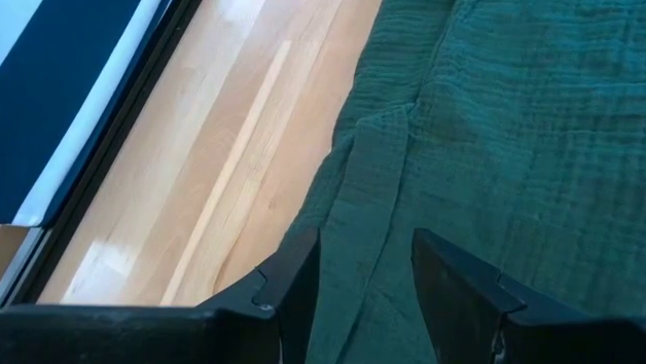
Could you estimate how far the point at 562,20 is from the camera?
22.3 centimetres.
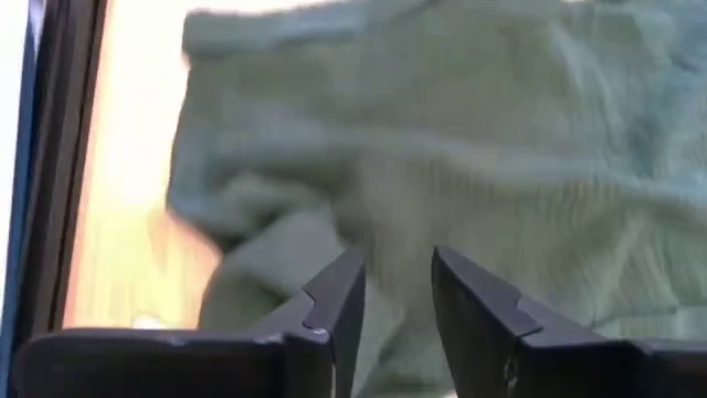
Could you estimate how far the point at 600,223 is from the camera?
23.6 centimetres.
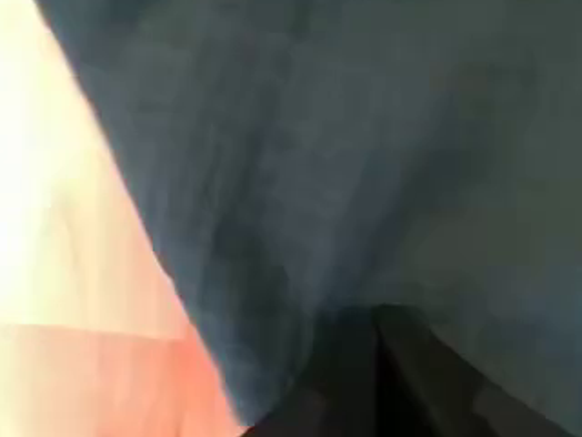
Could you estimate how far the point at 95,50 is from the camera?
12.8 centimetres.
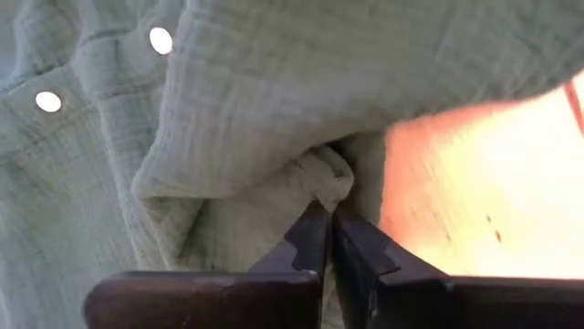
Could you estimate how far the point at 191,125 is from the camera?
10.6 centimetres.
